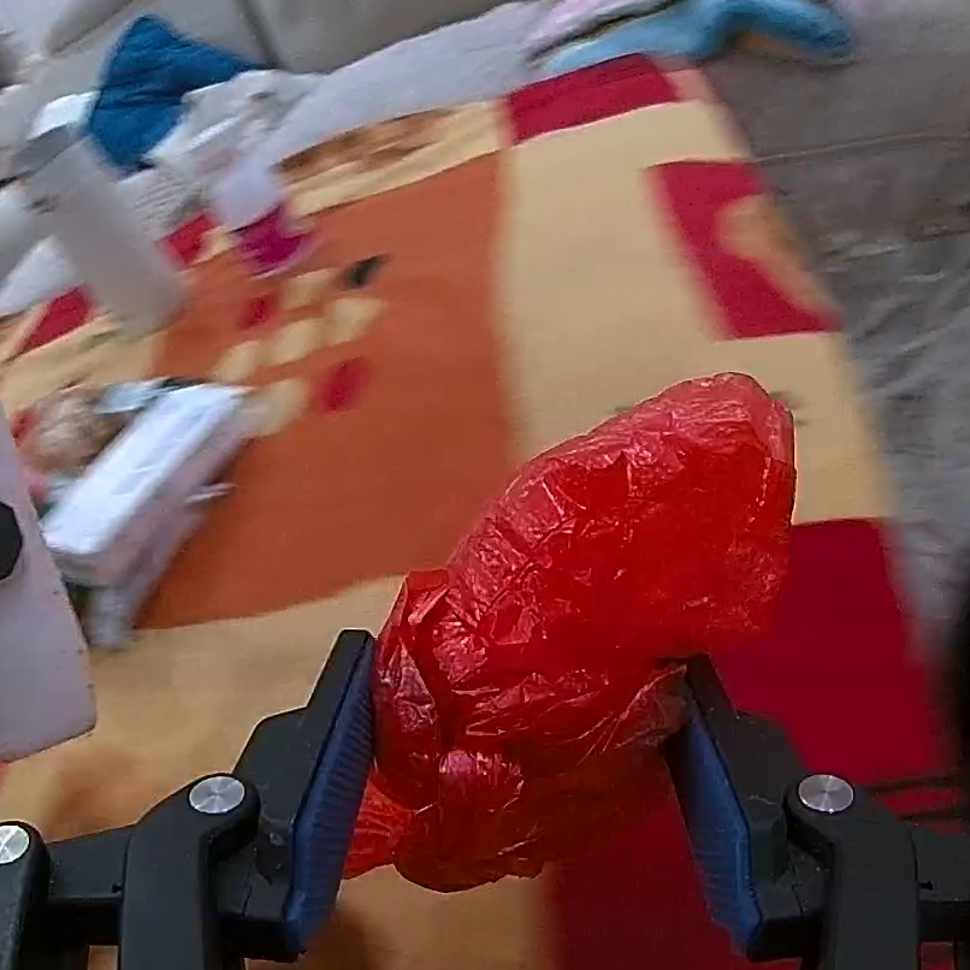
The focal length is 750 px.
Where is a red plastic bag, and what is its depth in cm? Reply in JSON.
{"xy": [530, 666], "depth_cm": 9.7}
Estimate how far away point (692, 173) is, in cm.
35.9
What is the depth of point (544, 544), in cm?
10.1
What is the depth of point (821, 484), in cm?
21.1
